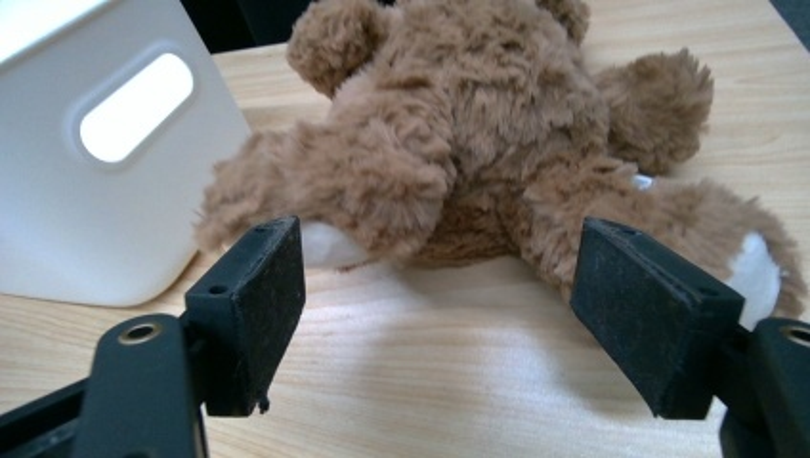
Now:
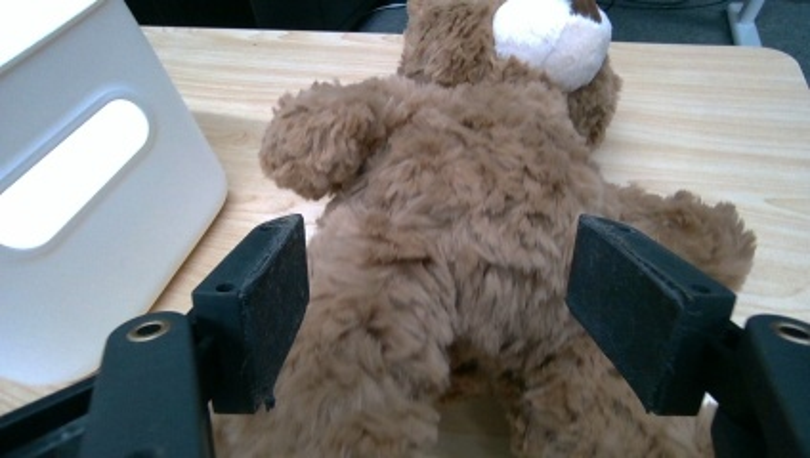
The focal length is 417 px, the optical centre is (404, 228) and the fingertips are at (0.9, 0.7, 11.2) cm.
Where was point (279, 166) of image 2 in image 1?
[303, 54]
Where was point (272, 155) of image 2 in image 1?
[297, 49]
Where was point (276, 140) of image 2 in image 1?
[299, 35]
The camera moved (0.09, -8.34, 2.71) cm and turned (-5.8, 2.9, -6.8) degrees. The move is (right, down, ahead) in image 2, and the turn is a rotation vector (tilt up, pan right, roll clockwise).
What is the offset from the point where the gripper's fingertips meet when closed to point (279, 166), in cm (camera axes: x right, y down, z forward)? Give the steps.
Match in image 1: (303, 54)
Lens distortion: small
Without the rotation = (303, 54) rotated by (5.8, -2.9, 6.8) degrees = (300, -14)
Shift in y = -14 - 166 = -180 px
Pixels from centre = -14 - 228 = -242 px
Depth = (focal length * move down - pixels from centre * move ahead) / shift = (417 * (-8.34) - (-242) * 2.71) / (-180) = (-3477.78 - (-655.82)) / (-180) = -2821.96 / (-180) = 15.7 cm
Right of the camera = (x - centre x) * depth / focal length = (279 - 404) * 15.7 / 417 = -4.7 cm
Down from the camera = (y - centre y) * depth / focal length = (166 - 228) * 15.7 / 417 = -2.3 cm
Offset = (right, down, depth) - fingertips = (-4.7, -2.3, 15.7) - (0.9, 0.7, 11.2) = (-5.6, -3.0, 4.5) cm
Is that point where the fingertips would close? no
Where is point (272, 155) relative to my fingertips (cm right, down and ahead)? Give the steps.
Match in image 1: (297, 49)
Lens distortion: small
Without the rotation = (297, 49) rotated by (5.8, -2.9, 6.8) degrees = (294, -20)
Shift in y = -20 - 155 = -175 px
Pixels from centre = -20 - 228 = -248 px
Depth = (focal length * move down - pixels from centre * move ahead) / shift = (417 * (-8.34) - (-248) * 2.71) / (-175) = (-3477.78 - (-672.08)) / (-175) = -2805.7 / (-175) = 16.0 cm
Right of the camera = (x - centre x) * depth / focal length = (272 - 404) * 16.0 / 417 = -5.1 cm
Down from the camera = (y - centre y) * depth / focal length = (155 - 228) * 16.0 / 417 = -2.8 cm
Offset = (right, down, depth) - fingertips = (-5.1, -2.8, 16.0) - (0.9, 0.7, 11.2) = (-6.0, -3.5, 4.8) cm
Is that point where the fingertips would close? no
